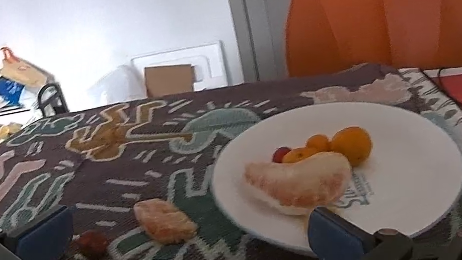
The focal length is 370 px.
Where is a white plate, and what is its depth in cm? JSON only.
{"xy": [410, 183], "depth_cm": 25.9}
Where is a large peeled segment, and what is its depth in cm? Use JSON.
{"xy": [305, 185], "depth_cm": 26.0}
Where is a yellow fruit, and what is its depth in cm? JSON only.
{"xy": [352, 142], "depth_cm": 30.1}
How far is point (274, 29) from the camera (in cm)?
168.2
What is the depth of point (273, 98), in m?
0.49
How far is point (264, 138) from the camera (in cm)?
34.9
